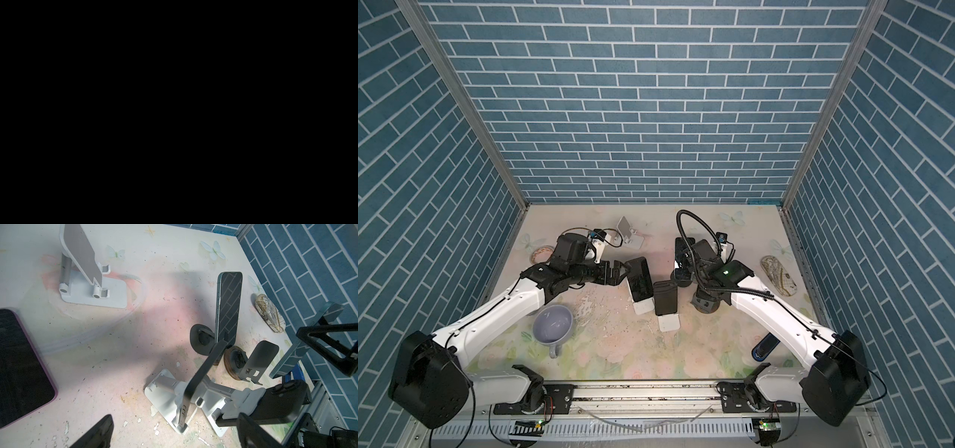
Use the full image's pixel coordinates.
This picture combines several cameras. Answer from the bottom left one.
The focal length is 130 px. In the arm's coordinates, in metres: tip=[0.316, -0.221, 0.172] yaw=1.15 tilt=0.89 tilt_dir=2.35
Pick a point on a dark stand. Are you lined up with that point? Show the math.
Dark stand: at (259, 359)
Going straight down, the gripper lands at: (136, 405)
Error right in the picture ≈ 0.266 m
Error up in the picture ≈ 0.087 m
Picture right, in the arm's axes = (cos(yaw), sin(yaw)) = (cos(1.15), sin(1.15)) = (0.408, 0.913)
Picture up, in the arm's axes = (-sin(yaw), cos(yaw)) = (-0.913, 0.408)
Move = error right × picture right + error up × picture up = 0.266 × (0.408, 0.913) + 0.087 × (-0.913, 0.408) = (0.029, 0.278) m
New position = tip + move = (0.316, -0.221) + (0.029, 0.278) = (0.345, 0.057) m
Length of the move = √(0.029² + 0.278²) = 0.280 m
Lined up (within 0.02 m)? 0.280 ≥ 0.02, so no
